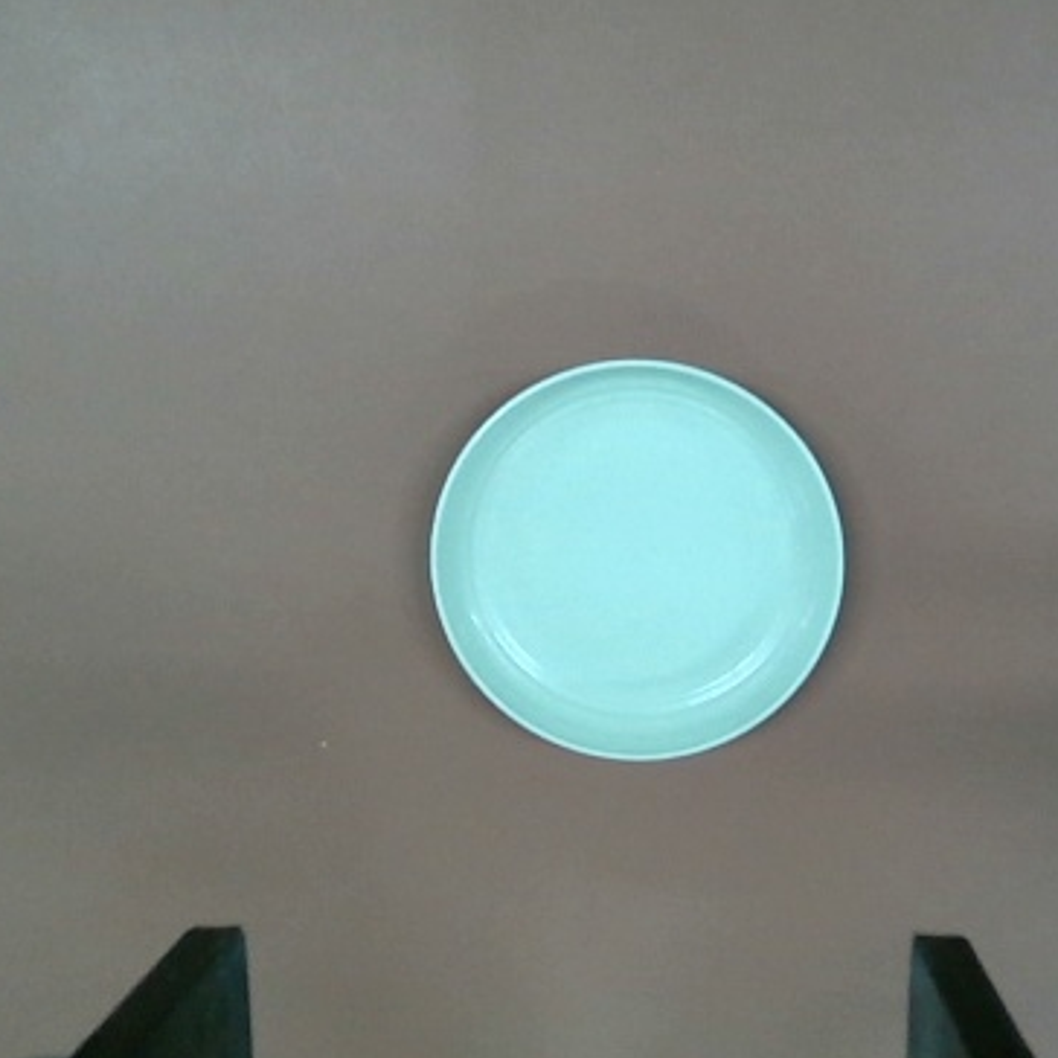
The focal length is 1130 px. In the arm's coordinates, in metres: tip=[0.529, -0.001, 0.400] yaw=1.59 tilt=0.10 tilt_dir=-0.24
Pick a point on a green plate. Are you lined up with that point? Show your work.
Green plate: pixel (635, 533)
Going straight down, the gripper lands at: (654, 501)
Gap right in the picture ≈ -0.009 m
Gap up in the picture ≈ -0.015 m
Picture right, in the arm's axes = (cos(yaw), sin(yaw)) = (cos(1.59), sin(1.59)) = (-0.019, 1.000)
Picture up, in the arm's axes = (-sin(yaw), cos(yaw)) = (-1.000, -0.019)
Move = gap right × picture right + gap up × picture up = -0.009 × (-0.019, 1.000) + (-0.015) × (-1.000, -0.019) = (0.015, -0.009) m
Target = tip + move = (0.529, -0.001) + (0.015, -0.009) = (0.544, -0.010) m
Distance to move = √(0.015² + (-0.009)²) = 0.017 m
Lined up (within 0.02 m)? 0.017 < 0.02, so yes
